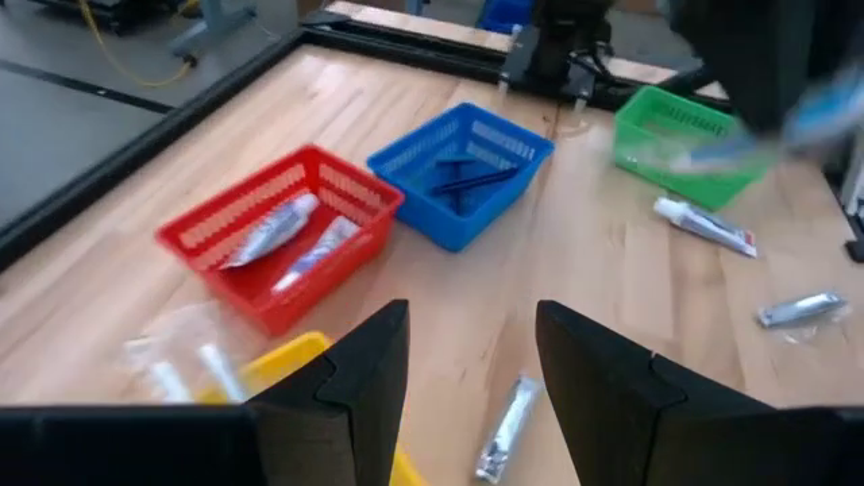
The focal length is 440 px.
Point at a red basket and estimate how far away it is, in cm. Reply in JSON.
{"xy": [277, 236], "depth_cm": 35.5}
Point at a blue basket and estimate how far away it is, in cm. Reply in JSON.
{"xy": [461, 170], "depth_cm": 45.4}
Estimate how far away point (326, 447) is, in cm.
5.2
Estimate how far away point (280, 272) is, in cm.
35.1
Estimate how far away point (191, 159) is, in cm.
44.3
